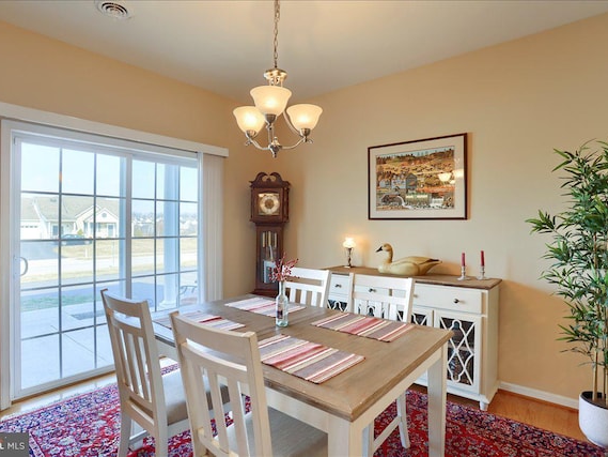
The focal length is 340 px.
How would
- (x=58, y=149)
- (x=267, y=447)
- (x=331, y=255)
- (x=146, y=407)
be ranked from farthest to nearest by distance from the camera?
(x=331, y=255)
(x=58, y=149)
(x=146, y=407)
(x=267, y=447)

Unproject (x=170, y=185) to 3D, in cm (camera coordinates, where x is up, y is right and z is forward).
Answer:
(42, -133, 332)

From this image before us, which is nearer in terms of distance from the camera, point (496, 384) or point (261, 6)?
point (261, 6)

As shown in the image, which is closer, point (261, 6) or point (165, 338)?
point (165, 338)

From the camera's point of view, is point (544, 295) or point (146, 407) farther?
point (544, 295)

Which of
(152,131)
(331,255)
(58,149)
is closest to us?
(58,149)

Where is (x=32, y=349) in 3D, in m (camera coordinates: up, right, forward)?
(-0.92, -2.06, 2.52)

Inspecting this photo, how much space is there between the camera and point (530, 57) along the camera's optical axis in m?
2.57

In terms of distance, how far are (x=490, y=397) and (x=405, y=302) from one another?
1.21 metres

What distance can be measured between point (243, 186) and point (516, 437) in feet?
10.5

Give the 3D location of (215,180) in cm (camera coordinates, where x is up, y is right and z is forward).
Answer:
(50, -93, 352)

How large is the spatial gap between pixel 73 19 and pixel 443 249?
3.27 m

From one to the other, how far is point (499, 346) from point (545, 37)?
2.33 metres

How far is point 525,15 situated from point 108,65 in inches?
125

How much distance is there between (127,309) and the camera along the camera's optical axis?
4.58 ft

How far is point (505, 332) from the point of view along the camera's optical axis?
265 centimetres

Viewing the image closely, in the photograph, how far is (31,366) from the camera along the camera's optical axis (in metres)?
2.50

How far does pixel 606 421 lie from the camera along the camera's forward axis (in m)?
1.92

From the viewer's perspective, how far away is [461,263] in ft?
9.34

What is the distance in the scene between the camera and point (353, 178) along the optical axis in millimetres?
3455

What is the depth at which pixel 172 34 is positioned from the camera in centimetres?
249

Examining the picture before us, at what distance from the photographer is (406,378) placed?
1300mm

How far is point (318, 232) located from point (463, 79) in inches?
76.3
